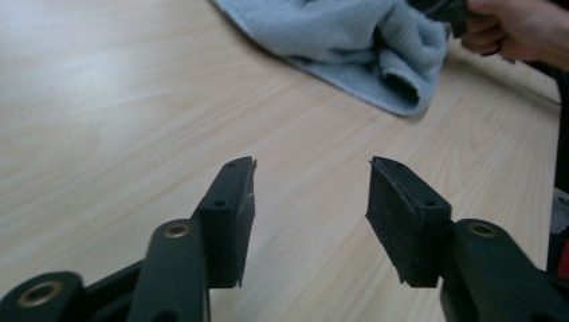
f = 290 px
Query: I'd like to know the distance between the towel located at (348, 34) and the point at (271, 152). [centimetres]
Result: The distance is about 14.9 centimetres.
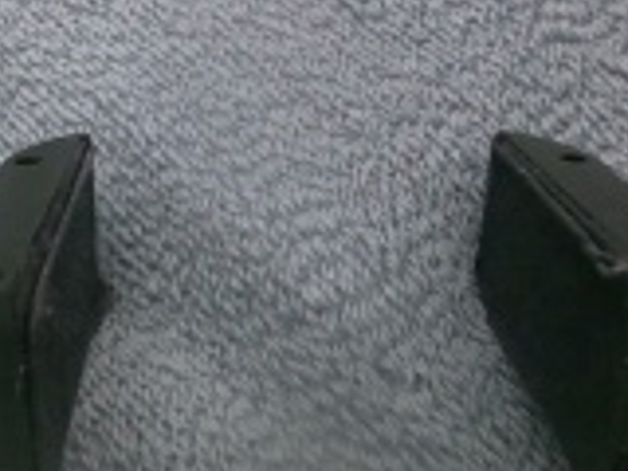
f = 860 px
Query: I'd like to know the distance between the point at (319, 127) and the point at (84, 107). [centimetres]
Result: The distance is about 3.6 centimetres.
